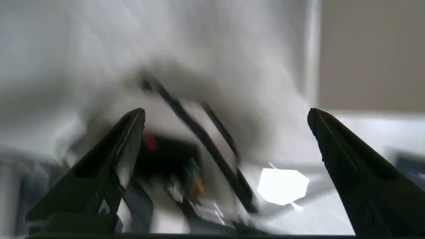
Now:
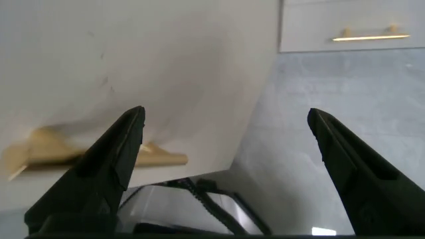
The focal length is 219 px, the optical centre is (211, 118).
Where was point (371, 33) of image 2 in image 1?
out of view
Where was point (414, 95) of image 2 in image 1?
out of view
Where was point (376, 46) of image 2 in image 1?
out of view
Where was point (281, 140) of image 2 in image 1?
[299, 68]
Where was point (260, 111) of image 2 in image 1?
[283, 35]
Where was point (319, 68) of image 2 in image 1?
out of view
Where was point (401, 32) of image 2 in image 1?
out of view
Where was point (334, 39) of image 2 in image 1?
out of view
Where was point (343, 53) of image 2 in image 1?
out of view
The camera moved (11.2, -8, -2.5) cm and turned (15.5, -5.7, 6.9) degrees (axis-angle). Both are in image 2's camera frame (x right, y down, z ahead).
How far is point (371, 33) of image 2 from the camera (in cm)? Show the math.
In image 1: out of view, so can't triangulate
Estimated depth ≈ 55.4 cm
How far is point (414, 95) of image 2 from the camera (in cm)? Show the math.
In image 1: out of view, so can't triangulate
Estimated depth ≈ 63.7 cm
